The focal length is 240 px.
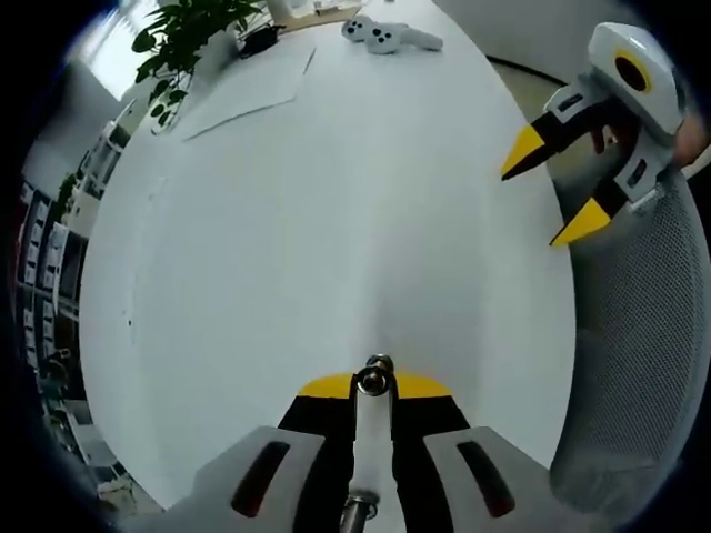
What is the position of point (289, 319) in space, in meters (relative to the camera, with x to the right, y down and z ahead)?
(-0.070, 0.043, 0.197)

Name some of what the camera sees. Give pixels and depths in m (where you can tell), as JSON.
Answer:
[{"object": "stud", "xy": [381, 361]}, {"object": "washer", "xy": [376, 383], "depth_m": 0.122}]

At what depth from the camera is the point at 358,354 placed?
0.18 metres

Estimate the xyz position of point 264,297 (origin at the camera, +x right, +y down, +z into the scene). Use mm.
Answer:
(-97, 24, 204)

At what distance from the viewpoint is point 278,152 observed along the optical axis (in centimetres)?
24.2

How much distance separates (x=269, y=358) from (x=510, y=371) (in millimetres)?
215

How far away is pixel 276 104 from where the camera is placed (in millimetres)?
268

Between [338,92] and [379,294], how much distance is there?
0.28 m

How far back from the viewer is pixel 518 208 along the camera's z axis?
0.19 metres

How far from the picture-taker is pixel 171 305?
0.714ft

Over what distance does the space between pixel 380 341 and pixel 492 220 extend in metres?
0.15

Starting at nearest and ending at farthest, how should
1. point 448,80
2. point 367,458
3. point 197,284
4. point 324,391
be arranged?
1. point 324,391
2. point 367,458
3. point 197,284
4. point 448,80

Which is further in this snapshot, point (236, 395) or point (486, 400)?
point (236, 395)

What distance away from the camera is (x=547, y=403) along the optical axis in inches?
5.87

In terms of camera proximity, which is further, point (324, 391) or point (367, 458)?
point (367, 458)

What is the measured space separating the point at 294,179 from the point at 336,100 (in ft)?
0.45

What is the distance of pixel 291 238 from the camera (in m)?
0.21

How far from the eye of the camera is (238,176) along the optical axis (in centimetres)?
24.3
